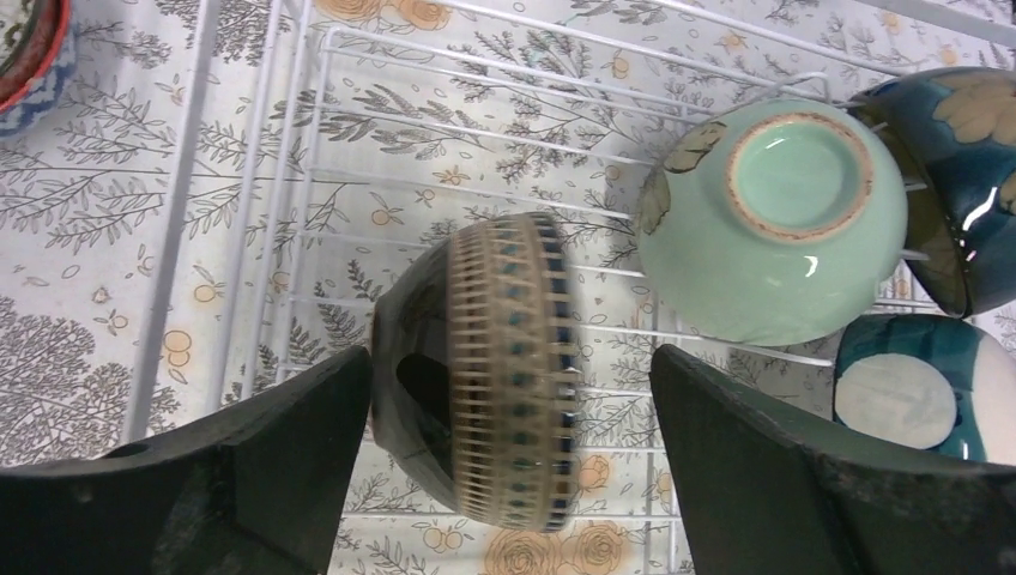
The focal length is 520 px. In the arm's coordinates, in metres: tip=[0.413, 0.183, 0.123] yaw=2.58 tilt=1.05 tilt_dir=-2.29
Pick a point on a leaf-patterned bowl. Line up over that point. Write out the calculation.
Leaf-patterned bowl: pixel (943, 110)
Where the gripper would land: (510, 357)
Error right in the image ≈ 0.181 m
Error up in the image ≈ 0.099 m
Image right, in the arm's axes = (cos(yaw), sin(yaw)) = (cos(2.58), sin(2.58)) = (-0.846, 0.533)
Image up, in the arm's axes = (-sin(yaw), cos(yaw)) = (-0.533, -0.846)
Move = error right × image right + error up × image up = 0.181 × (-0.846, 0.533) + 0.099 × (-0.533, -0.846) = (-0.206, 0.013) m
Goal = tip + move = (0.413, 0.183) + (-0.206, 0.013) = (0.207, 0.196) m
Length of the move = √((-0.206)² + 0.013²) = 0.206 m
Lined up before moving (within 0.02 m)? 0.206 ≥ 0.02, so no
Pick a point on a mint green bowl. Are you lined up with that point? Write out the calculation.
Mint green bowl: pixel (774, 198)
Where the gripper would land: (510, 357)
Error right in the image ≈ 0.108 m
Error up in the image ≈ 0.060 m
Image right, in the arm's axes = (cos(yaw), sin(yaw)) = (cos(2.58), sin(2.58)) = (-0.846, 0.533)
Image up, in the arm's axes = (-sin(yaw), cos(yaw)) = (-0.533, -0.846)
Move = error right × image right + error up × image up = 0.108 × (-0.846, 0.533) + 0.060 × (-0.533, -0.846) = (-0.123, 0.007) m
Goal = tip + move = (0.413, 0.183) + (-0.123, 0.007) = (0.290, 0.190) m
Length of the move = √((-0.123)² + 0.007²) = 0.123 m
Lined up (within 0.02 m)? 0.123 ≥ 0.02, so no
